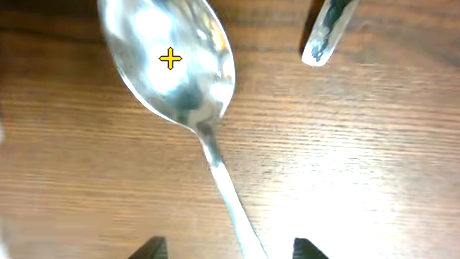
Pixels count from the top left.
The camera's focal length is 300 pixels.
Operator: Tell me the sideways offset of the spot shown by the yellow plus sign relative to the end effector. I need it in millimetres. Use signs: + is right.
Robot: -21
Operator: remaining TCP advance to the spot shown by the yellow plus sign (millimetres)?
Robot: 44
